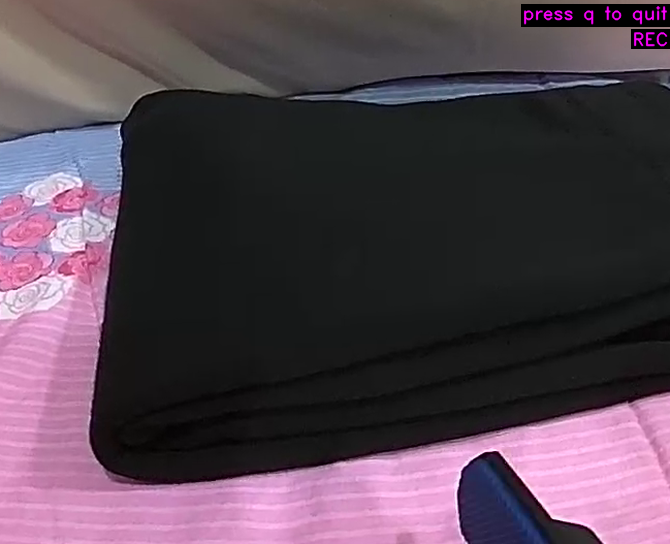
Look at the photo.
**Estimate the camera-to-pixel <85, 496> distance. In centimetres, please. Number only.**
17.3

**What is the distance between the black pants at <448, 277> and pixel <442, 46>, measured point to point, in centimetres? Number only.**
23.0

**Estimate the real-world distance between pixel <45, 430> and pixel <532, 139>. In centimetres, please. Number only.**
23.0

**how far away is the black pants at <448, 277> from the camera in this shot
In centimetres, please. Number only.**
19.2

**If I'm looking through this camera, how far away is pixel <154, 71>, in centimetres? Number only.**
38.0

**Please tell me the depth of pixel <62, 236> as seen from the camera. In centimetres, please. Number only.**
29.8

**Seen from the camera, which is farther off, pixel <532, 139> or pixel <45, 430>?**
pixel <532, 139>

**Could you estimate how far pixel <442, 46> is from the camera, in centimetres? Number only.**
37.2

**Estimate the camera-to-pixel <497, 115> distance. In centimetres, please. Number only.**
29.4

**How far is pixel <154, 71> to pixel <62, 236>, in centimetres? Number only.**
14.1

